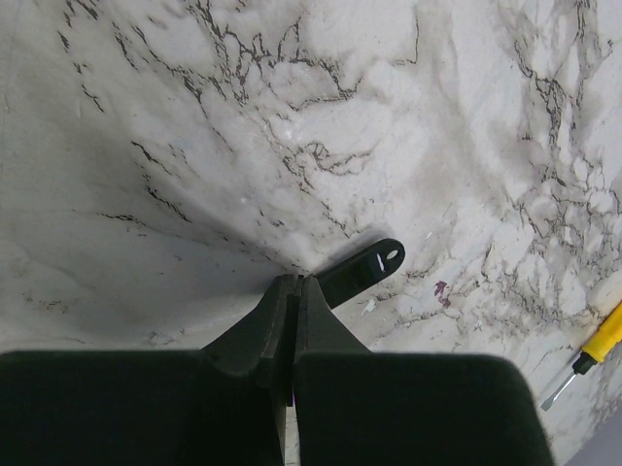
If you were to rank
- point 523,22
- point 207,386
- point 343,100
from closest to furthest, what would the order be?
1. point 207,386
2. point 343,100
3. point 523,22

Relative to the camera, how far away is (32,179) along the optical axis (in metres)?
0.097

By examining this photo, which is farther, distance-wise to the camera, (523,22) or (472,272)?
(472,272)

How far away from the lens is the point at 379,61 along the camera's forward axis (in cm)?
12.8

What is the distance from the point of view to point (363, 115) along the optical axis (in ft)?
0.441

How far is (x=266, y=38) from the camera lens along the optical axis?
10.8cm

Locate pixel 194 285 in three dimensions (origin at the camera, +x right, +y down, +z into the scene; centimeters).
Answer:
(-4.2, 1.7, 13.4)

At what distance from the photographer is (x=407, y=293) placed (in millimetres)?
194

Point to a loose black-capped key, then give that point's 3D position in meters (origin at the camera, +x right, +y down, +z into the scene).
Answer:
(364, 271), at (0.022, 0.014, 0.163)

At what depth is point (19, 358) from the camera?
0.112ft

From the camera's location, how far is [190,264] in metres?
0.129

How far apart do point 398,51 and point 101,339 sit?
0.460 ft

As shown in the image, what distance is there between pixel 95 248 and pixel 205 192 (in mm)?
36

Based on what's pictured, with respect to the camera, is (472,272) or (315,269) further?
(472,272)

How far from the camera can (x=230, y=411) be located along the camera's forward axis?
0.168 ft

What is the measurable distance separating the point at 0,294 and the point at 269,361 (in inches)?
3.41

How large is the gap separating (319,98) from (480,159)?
0.296ft

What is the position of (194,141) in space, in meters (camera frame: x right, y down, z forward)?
(-0.035, -0.028, 0.112)
